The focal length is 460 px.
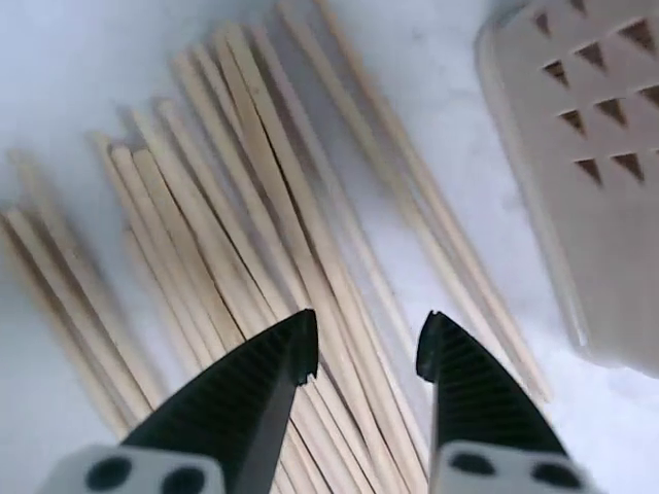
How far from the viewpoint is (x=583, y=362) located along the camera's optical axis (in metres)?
0.190

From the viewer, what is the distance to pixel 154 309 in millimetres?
158

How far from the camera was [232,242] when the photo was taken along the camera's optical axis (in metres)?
0.161

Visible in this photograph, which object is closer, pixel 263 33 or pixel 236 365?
pixel 236 365

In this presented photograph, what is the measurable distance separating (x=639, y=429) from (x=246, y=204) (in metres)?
0.188

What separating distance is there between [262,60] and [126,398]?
0.406 ft

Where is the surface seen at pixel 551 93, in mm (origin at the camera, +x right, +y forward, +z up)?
(67, 146, 48)

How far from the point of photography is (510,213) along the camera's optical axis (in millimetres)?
179

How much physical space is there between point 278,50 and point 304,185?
46 millimetres

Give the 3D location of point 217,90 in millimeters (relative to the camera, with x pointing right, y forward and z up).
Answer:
(-40, 154, 52)

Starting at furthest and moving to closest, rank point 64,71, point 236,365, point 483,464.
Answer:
point 64,71
point 236,365
point 483,464

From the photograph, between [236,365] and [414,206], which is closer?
[236,365]

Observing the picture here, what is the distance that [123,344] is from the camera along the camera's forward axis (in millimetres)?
157

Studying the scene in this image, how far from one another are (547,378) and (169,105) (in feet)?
0.570

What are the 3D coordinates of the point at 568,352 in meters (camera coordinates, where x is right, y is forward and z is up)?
(0.093, 0.188, -0.042)

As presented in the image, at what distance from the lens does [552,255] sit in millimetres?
180

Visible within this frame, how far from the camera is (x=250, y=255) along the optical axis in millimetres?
161

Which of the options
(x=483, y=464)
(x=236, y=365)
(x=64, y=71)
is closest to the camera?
(x=483, y=464)

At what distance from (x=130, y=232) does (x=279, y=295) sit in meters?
0.054

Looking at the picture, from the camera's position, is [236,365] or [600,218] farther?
[600,218]

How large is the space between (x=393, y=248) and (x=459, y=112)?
55 mm

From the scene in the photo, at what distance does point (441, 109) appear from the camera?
169 mm

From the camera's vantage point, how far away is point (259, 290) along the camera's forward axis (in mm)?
163
